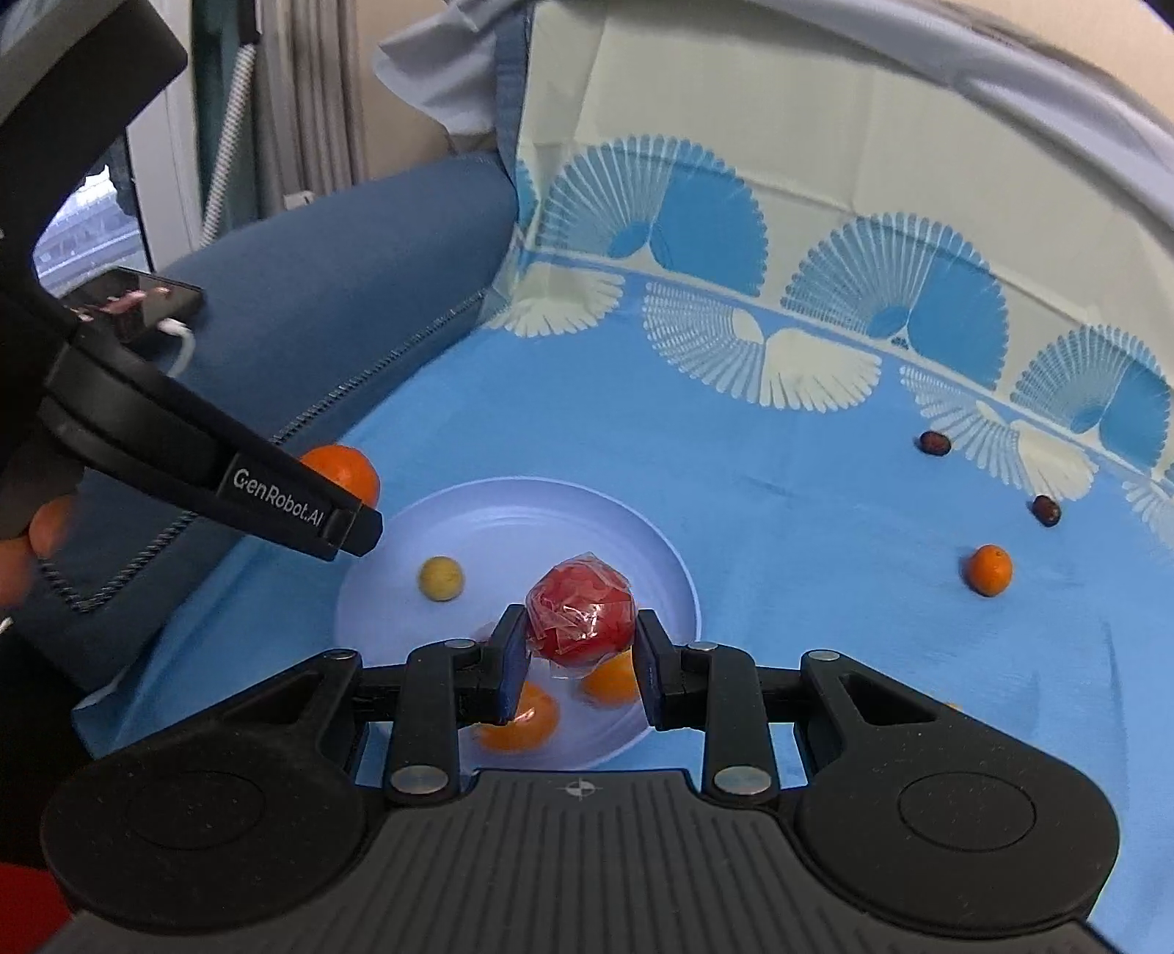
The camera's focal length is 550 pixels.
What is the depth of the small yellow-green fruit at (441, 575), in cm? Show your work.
Physical span ≈ 2.6 cm
Opposite edges: (437, 601), (445, 556)
Span in the image = √((445 − 437)² + (601 − 556)²) = 46 px
Depth = focal length × physical span ÷ span in the image = 550 × 2.6 ÷ 46 = 31.1 cm
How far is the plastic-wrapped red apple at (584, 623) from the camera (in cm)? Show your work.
Physical span ≈ 2.8 cm
Opposite edges: (551, 568), (607, 660)
Span in the image = √((607 − 551)² + (660 − 568)²) = 108 px
Depth = focal length × physical span ÷ span in the image = 550 × 2.8 ÷ 108 = 14.3 cm
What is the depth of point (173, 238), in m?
0.766
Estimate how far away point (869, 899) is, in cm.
3.5
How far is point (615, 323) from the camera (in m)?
0.579
